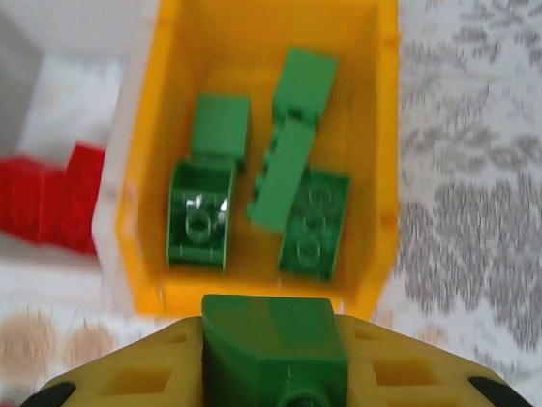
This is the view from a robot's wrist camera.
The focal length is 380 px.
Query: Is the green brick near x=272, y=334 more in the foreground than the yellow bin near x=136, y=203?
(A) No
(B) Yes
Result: B
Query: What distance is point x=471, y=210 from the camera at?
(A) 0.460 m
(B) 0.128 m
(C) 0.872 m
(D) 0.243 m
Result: D
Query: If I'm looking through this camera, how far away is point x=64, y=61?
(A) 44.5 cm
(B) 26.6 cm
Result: B
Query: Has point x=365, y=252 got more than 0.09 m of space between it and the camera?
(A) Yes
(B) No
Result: A
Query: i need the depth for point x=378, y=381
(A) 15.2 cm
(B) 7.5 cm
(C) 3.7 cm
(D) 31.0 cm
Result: B
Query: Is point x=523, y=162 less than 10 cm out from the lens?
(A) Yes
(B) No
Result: B
